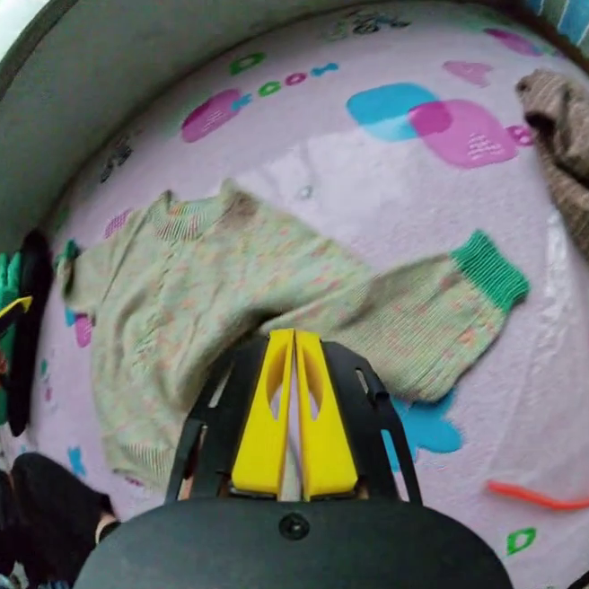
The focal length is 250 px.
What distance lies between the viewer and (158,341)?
27.9cm

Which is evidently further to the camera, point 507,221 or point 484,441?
point 507,221

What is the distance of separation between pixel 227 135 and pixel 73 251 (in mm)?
412

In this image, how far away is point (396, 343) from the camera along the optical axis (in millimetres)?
193

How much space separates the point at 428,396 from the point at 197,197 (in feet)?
1.169

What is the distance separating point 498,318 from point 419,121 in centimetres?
24.1

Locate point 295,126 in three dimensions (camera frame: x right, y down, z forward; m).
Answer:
(0.002, -0.224, 0.299)

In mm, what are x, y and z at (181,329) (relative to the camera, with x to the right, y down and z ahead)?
(-130, 38, 272)

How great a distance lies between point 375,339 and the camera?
19.9cm

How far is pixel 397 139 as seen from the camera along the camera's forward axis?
25.0 centimetres

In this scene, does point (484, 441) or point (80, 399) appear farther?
point (80, 399)

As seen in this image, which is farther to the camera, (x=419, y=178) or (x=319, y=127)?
(x=319, y=127)

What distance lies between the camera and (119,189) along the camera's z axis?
42.2 cm

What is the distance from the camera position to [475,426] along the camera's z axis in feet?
0.541

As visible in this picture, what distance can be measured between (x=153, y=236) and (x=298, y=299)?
0.251 m

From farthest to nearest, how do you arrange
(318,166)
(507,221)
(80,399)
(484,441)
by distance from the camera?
1. (80,399)
2. (318,166)
3. (507,221)
4. (484,441)

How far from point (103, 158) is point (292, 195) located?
0.614 m

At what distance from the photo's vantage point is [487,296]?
183 mm

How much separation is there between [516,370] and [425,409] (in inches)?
3.71

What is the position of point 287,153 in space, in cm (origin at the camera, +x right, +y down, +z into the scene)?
(-0.8, -17.4, 28.9)

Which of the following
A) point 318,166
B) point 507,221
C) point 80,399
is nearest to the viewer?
point 507,221

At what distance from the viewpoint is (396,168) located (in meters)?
0.242

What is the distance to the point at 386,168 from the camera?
245 mm
